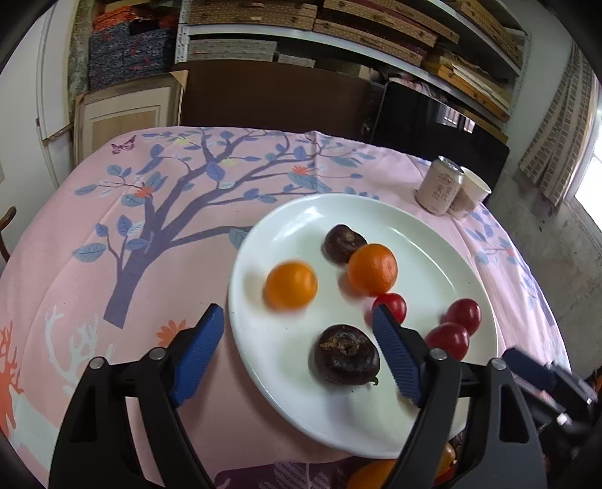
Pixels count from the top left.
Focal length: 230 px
> How far back from the lens is the surface at (429, 374) (mm)? A rough figure will do. Just the number.
61
> From this vantage point, how far off is the surface at (135, 328) (mm)? A rough figure will do. Just the number.
138
> Depth to the surface at (262, 425), please. Give it in mm. A rough figure will do. Just the number.
115
> What's the as-the-crow-flies distance from the surface at (267, 233) to the surface at (223, 104) (mm)? A rough figure will do. Just the number.
903
